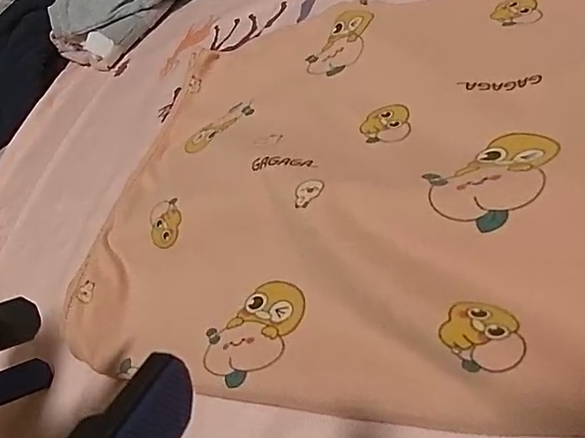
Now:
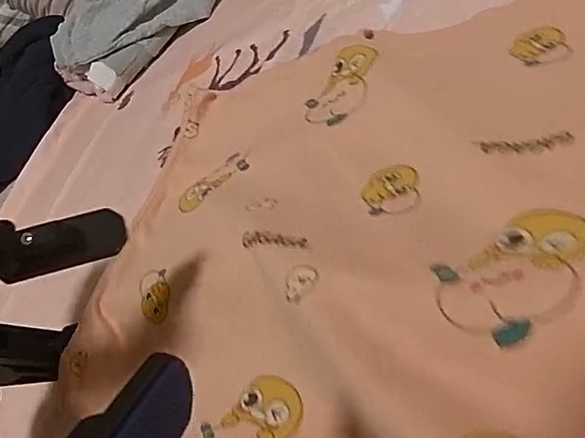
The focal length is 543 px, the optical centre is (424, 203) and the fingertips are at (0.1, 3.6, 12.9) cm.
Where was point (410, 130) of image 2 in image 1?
[402, 77]
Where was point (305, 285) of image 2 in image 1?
[313, 193]
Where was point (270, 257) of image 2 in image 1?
[278, 177]
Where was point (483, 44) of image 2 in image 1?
[467, 9]
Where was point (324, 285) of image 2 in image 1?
[328, 192]
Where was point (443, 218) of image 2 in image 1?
[431, 142]
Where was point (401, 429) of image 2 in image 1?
[396, 303]
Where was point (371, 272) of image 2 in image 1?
[371, 181]
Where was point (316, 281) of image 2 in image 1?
[322, 190]
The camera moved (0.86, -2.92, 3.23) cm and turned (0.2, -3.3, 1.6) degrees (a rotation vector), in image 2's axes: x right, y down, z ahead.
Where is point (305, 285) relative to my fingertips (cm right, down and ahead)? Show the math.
Same point in image 1: (313, 193)
Lens distortion: small
Without the rotation = (313, 193) rotated by (-0.2, 3.3, -1.6) degrees = (345, 198)
Shift in y = 198 - 285 = -87 px
Pixels from centre = 198 - 203 = -5 px
Depth = (focal length * move down - pixels from centre * move ahead) / shift = (543 * (-2.92) - (-5) * 3.23) / (-87) = (-1585.56 - (-16.15)) / (-87) = -1569.41 / (-87) = 18.0 cm
Right of the camera = (x - centre x) * depth / focal length = (305 - 424) * 18.0 / 543 = -3.9 cm
Down from the camera = (y - centre y) * depth / focal length = (285 - 203) * 18.0 / 543 = 2.7 cm
From the fingertips = (right, down, depth) - fingertips = (-3.9, 2.7, 18.0) - (0.1, 3.6, 12.9) = (-4.0, -0.9, 5.1) cm
If I closed now, would that point be between the fingertips? no
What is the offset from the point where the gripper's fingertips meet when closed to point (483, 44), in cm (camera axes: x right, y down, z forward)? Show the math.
Same point in image 1: (467, 9)
Lens distortion: too large to triangulate
Depth by eye: about 23.5 cm
Right of the camera: about 2.7 cm
Down from the camera: about -7.1 cm
From the fingertips = (right, down, depth) - fingertips = (2.7, -7.1, 23.5) - (0.1, 3.6, 12.9) = (2.6, -10.7, 10.6) cm
If I closed now, would that point be between the fingertips? no
